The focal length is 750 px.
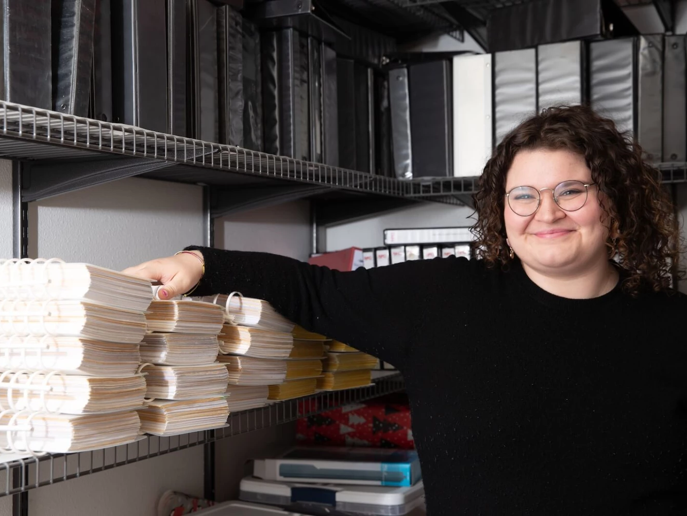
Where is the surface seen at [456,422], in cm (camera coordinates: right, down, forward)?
(18, 26, 117)

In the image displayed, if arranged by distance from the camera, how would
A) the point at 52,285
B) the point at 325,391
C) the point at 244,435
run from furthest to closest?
1. the point at 244,435
2. the point at 325,391
3. the point at 52,285

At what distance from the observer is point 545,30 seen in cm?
172

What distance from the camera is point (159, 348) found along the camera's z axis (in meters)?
1.01

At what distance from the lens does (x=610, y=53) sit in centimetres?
168

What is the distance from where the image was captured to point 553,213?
115 cm

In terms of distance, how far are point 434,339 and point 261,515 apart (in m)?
0.59

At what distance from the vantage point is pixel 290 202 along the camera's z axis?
2.02 meters

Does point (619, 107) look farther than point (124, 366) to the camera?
Yes

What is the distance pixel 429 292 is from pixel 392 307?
0.22ft

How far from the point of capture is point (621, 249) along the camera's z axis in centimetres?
121

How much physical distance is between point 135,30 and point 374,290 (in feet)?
1.81

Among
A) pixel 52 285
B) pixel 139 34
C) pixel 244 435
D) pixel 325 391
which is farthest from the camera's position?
pixel 244 435

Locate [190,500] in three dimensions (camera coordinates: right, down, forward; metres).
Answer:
(-0.32, 0.50, 1.55)

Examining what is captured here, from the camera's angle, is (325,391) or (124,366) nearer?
(124,366)

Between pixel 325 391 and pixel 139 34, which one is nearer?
pixel 139 34

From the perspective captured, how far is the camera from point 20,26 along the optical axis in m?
0.93

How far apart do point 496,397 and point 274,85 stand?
74 cm

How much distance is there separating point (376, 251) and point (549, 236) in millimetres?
752

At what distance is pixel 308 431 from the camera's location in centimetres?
187

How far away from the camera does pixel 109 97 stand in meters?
1.06

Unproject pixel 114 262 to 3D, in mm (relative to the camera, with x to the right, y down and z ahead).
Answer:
(-435, 9, 1417)

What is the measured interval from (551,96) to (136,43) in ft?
3.25
